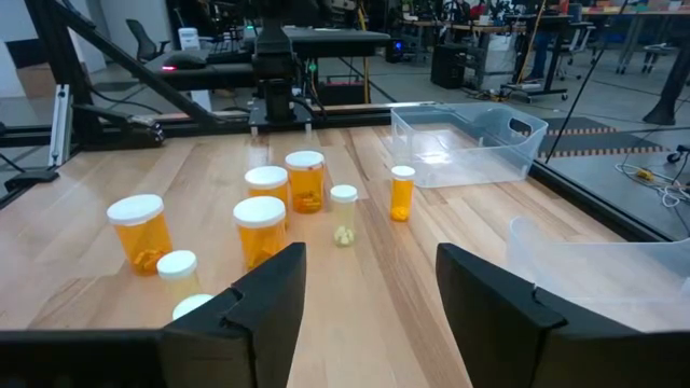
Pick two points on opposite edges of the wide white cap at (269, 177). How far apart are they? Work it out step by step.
Real size ~ 4.4 cm
Edges: (245, 177), (287, 177)
Apparent size = 287 - 245 = 42 px
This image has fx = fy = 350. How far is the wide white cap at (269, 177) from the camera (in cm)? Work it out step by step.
Distance from the camera = focal length * real size / apparent size = 350 * 4.4 / 42 = 36.7 cm
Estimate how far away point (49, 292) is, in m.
0.318
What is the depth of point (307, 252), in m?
0.370
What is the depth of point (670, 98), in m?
3.394
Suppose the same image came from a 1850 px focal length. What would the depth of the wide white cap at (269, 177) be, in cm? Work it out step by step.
Distance from the camera = focal length * real size / apparent size = 1850 * 4.4 / 42 = 193.8 cm
